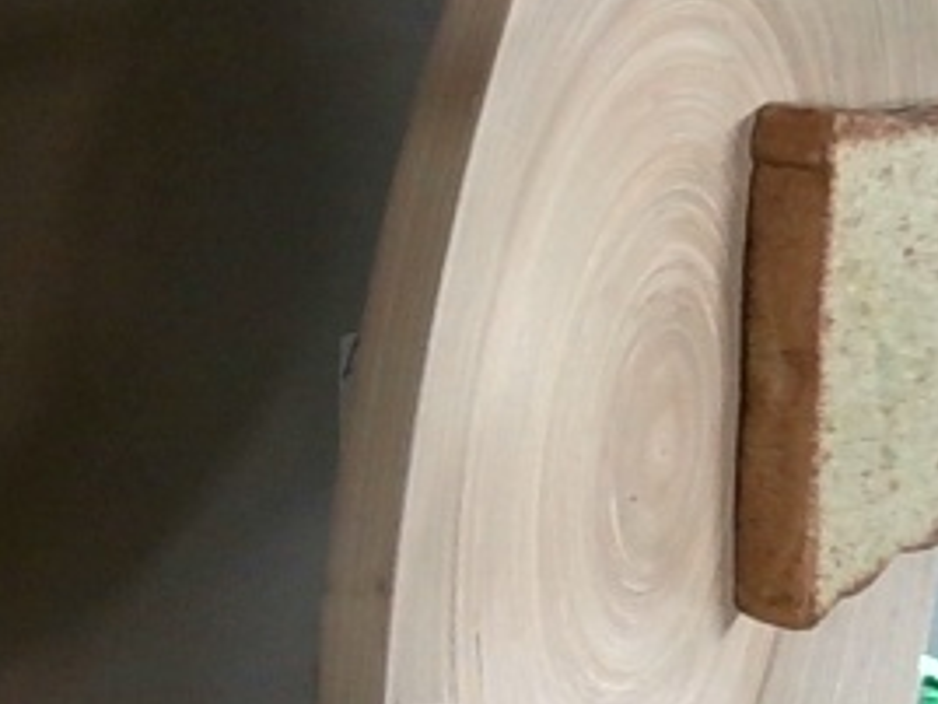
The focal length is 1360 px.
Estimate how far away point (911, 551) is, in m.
0.33
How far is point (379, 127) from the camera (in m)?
0.27
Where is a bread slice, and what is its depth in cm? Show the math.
Position in the image: (918, 243)
Opposite edges: (905, 546), (924, 105)
Span in the image = sqrt((924 - 905)^2 + (546 - 105)^2) = 441 px
True span: about 10.3 cm
Distance from the camera = focal length * true span / span in the image = 1360 * 10.3 / 441 = 31.8 cm
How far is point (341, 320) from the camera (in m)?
0.27
